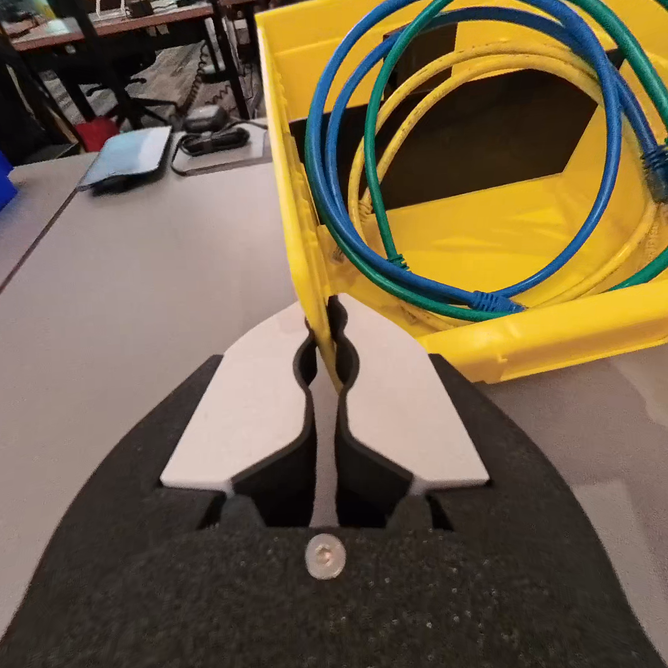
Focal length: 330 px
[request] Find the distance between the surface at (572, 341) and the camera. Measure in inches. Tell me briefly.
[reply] Close to 5.0in.
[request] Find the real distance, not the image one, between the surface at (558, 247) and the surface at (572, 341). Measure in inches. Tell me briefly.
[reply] Best guess: 4.7in.
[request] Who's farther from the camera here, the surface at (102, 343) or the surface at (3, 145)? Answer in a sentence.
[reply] It's the surface at (3, 145).
